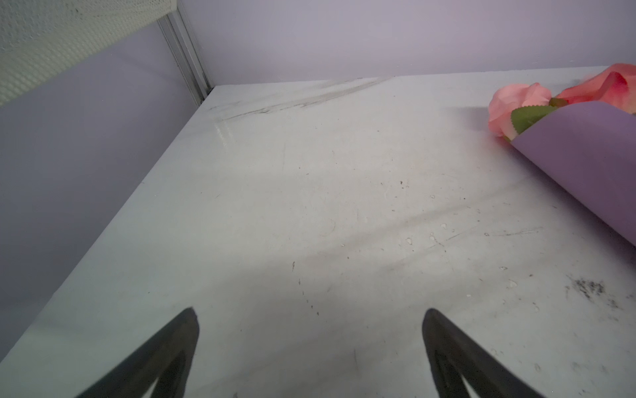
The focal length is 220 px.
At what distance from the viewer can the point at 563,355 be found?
13.0 centimetres

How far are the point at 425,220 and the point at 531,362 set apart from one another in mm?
99

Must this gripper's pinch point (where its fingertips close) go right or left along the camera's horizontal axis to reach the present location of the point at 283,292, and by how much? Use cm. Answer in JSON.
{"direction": "left", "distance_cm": 2.2}

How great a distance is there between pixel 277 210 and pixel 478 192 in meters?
0.188

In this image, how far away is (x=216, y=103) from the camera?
37.2cm

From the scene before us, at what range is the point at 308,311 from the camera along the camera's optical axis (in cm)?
16.0

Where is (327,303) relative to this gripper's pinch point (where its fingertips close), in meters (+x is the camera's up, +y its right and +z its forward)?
(-0.021, 0.011, 0.068)

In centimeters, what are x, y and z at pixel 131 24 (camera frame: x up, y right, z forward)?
(12.4, -14.0, 17.3)

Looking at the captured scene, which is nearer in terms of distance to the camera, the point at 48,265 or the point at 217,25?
the point at 48,265

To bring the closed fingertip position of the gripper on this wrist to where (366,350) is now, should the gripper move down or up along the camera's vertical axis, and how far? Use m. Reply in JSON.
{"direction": "down", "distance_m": 0.040}

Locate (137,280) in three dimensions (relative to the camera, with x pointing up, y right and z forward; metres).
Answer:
(-0.067, -0.148, 0.190)

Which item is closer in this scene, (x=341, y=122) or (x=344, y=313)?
(x=344, y=313)

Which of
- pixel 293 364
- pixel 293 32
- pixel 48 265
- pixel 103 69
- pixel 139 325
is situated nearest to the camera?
pixel 293 364

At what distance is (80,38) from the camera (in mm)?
140

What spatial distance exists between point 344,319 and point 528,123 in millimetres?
218

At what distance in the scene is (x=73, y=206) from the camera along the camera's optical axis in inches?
9.16

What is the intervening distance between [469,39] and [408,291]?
0.368 meters

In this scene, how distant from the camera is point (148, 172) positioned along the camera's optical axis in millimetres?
306

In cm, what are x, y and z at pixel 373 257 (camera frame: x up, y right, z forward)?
(-4.6, 4.9, 17.9)

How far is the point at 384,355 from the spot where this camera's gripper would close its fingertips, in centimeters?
7.7

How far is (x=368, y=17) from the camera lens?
331 mm

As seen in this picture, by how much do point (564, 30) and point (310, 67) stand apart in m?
0.361

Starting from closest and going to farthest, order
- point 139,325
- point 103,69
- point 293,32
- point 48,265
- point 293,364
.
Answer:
point 293,364 < point 139,325 < point 48,265 < point 103,69 < point 293,32

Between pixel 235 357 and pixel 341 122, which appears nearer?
pixel 235 357

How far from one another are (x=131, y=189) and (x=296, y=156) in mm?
214

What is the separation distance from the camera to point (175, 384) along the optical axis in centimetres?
8.1

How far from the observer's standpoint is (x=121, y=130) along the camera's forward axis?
284mm
